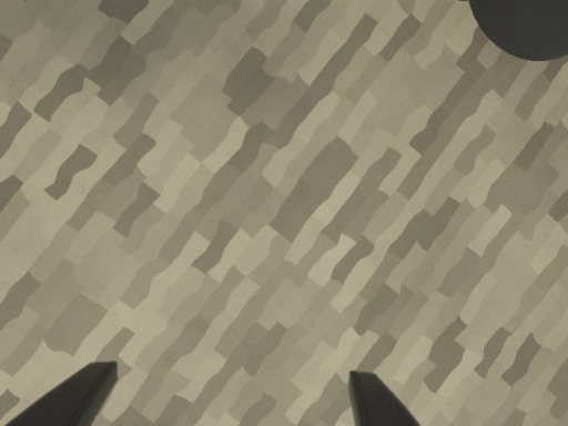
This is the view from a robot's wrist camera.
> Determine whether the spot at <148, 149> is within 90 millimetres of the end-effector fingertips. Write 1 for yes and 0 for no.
0
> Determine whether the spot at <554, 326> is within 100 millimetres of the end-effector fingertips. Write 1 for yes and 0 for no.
0
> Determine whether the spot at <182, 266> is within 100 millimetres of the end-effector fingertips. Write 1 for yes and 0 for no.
0
